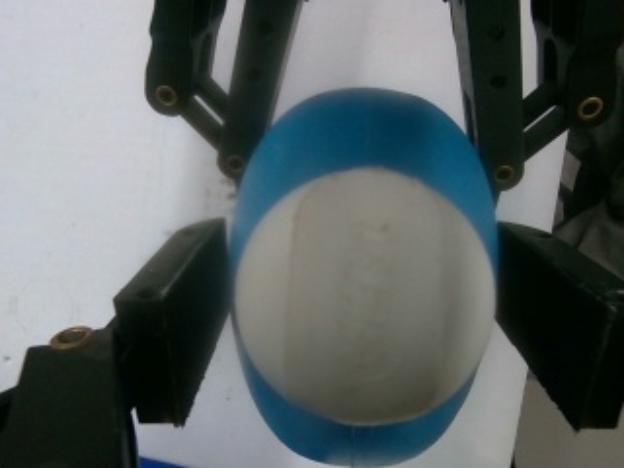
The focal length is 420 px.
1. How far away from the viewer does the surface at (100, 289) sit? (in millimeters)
341 mm
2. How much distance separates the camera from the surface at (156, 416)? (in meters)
0.075 m
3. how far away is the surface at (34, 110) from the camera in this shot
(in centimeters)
34.3 cm
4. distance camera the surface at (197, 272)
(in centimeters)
8.2 cm
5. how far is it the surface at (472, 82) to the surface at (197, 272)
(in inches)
2.8 in
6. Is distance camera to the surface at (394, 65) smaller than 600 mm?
Yes
